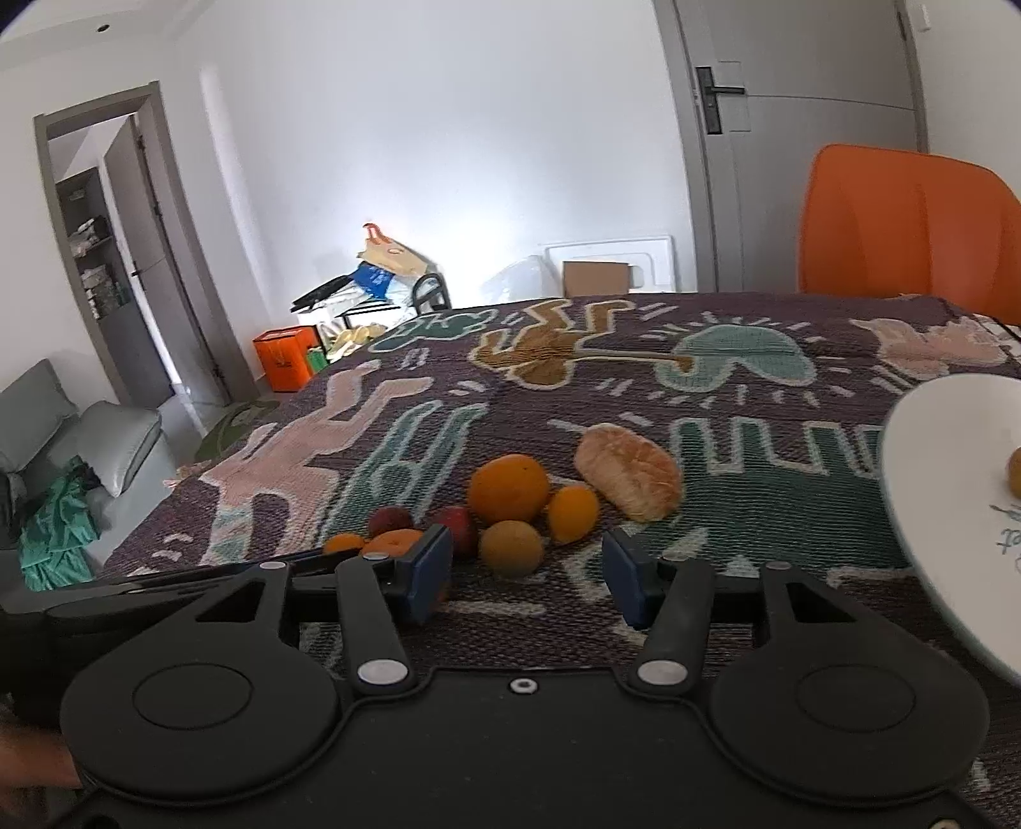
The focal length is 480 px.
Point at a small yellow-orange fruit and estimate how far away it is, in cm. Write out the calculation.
Location: (574, 513)
Edges: (546, 522), (600, 504)
Apparent size = sqrt((600 - 546)**2 + (522 - 504)**2) = 57 px
Physical size ~ 2.6 cm
Depth = focal length * physical size / apparent size = 480 * 2.6 / 57 = 21.9 cm
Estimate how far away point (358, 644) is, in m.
0.063
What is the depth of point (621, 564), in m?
0.103
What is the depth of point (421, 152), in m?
1.613
